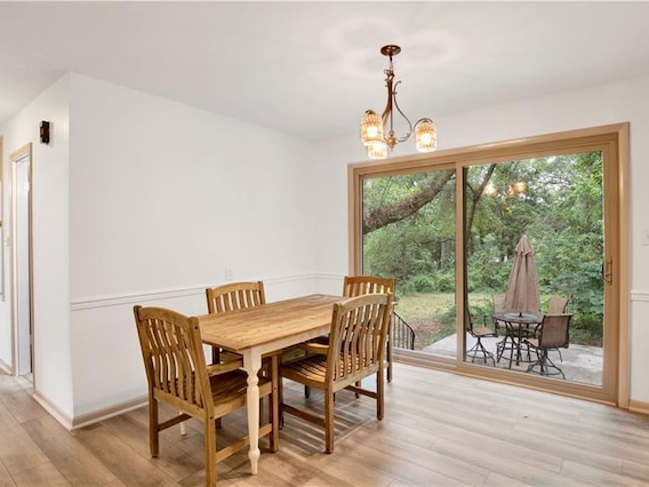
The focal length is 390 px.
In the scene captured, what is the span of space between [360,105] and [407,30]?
124cm

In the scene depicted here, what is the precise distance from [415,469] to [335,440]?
0.52m

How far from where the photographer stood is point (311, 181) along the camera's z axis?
15.0ft

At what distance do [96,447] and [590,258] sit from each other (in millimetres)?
3679

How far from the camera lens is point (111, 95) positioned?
9.32 ft

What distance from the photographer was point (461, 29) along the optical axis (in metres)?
2.07

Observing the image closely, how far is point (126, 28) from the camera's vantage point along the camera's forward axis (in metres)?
2.09

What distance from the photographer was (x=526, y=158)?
3.24m

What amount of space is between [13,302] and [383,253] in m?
3.50

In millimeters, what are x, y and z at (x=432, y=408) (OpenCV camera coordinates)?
(793, 1208, 2837)

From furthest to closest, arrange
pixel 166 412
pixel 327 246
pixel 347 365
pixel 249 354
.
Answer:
pixel 327 246, pixel 166 412, pixel 347 365, pixel 249 354

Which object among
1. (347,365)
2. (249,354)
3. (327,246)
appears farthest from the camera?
(327,246)

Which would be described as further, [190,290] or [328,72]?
[190,290]

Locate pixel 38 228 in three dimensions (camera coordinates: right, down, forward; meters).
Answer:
(-2.16, -0.12, 3.02)

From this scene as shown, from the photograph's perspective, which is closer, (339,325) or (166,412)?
(339,325)

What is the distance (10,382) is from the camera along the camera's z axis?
347cm

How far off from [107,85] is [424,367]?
353 centimetres

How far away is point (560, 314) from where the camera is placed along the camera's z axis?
3123 mm

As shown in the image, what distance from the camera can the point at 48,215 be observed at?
9.41 feet

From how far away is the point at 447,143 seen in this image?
11.6 feet

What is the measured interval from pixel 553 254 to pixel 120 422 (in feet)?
11.4

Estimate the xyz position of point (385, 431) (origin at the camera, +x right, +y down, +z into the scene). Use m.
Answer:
(0.40, 1.21, 2.51)

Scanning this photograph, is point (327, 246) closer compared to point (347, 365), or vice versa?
point (347, 365)
